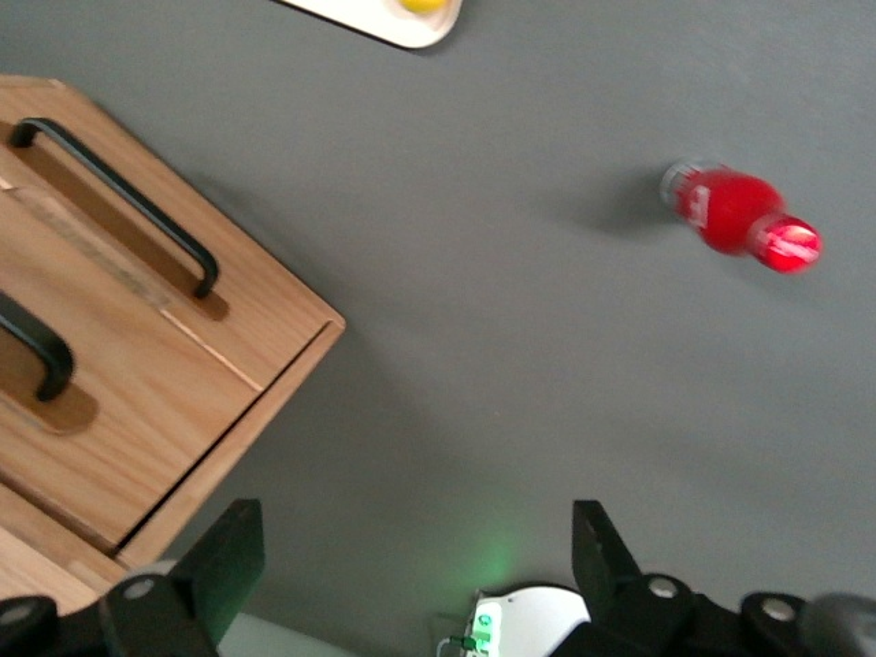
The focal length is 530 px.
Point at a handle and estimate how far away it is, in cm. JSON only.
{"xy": [17, 320], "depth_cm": 25.3}
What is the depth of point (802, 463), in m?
0.54
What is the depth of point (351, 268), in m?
0.52
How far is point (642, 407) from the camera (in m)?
0.54
